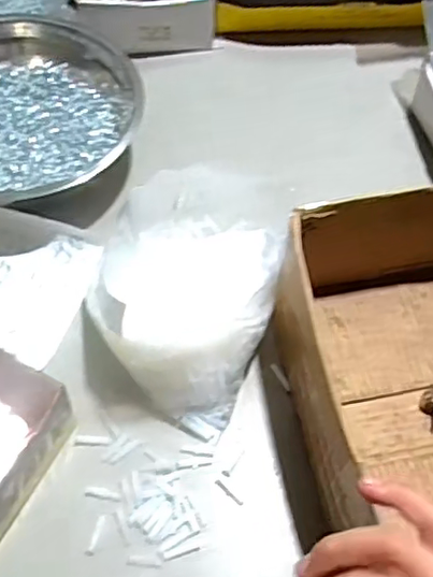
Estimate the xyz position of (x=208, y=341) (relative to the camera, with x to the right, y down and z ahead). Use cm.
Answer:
(-0.6, 4.3, 53.3)

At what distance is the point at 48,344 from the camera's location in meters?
0.62

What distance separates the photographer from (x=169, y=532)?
1.670ft

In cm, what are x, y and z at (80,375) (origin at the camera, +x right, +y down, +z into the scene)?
(-12.2, 7.8, 59.0)

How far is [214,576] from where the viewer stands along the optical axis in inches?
19.29

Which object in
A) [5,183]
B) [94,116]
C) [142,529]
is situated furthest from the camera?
[94,116]

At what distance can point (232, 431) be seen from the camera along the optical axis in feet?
1.84

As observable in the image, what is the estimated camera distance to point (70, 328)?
0.61 meters

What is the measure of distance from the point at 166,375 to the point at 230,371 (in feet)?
0.17

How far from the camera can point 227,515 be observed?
519 millimetres

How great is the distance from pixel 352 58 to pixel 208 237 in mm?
366

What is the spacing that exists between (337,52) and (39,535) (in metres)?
0.65

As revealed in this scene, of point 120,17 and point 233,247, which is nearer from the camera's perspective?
point 233,247

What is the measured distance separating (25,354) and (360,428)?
311 mm

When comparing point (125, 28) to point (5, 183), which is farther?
point (125, 28)

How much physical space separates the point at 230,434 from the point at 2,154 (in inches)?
14.71

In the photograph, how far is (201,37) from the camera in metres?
0.82

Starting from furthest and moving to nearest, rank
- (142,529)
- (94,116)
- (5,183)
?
(94,116)
(5,183)
(142,529)

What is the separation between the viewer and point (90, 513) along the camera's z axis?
0.52 meters

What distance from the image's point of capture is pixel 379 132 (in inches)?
30.44

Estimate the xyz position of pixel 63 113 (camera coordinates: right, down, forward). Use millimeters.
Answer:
(-164, -186, 738)

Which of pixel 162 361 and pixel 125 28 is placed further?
pixel 125 28

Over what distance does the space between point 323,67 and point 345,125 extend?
0.298 feet
